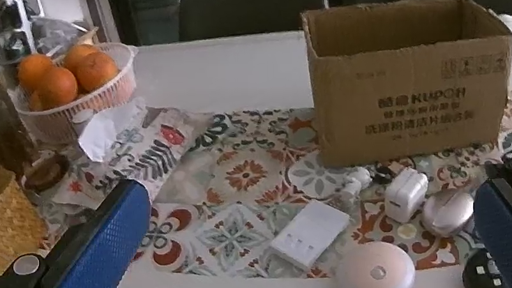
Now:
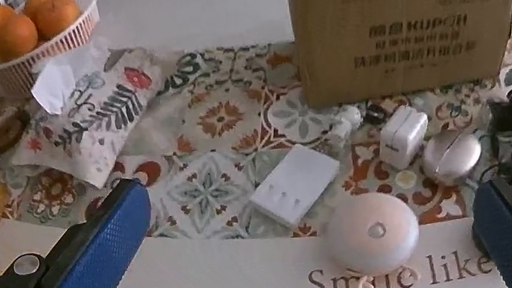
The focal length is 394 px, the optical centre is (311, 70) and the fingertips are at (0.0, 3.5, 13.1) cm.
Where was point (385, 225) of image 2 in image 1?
[385, 268]
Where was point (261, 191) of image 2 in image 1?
[280, 239]
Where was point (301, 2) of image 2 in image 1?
[320, 77]
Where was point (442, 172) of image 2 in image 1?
[439, 225]
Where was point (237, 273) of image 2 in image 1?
out of view
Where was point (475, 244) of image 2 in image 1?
out of view
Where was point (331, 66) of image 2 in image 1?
[346, 132]
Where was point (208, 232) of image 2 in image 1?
[232, 271]
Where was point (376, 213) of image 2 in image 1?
[378, 258]
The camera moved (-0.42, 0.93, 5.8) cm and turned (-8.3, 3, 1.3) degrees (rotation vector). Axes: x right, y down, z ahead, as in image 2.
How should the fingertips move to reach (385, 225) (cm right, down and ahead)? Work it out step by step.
In image 1: (385, 268)
Lens distortion: too large to triangulate
Estimated depth ~ 27.1 cm
Right of the camera ~ 5.5 cm
Down from the camera ~ 11.4 cm
Offset = (right, down, depth) - fingertips = (5.5, 11.4, 27.1) - (0.0, 3.5, 13.1) = (5.5, 7.9, 14.0) cm
Would closing now pinch that exact spot? no
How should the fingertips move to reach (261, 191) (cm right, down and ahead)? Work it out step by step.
In image 1: (280, 239)
Lens distortion: too large to triangulate
Estimated depth ~ 32.7 cm
Right of the camera ~ -4.3 cm
Down from the camera ~ 10.4 cm
Offset = (right, down, depth) - fingertips = (-4.3, 10.4, 32.7) - (0.0, 3.5, 13.1) = (-4.3, 6.9, 19.6) cm
Would closing now pinch that exact spot? no
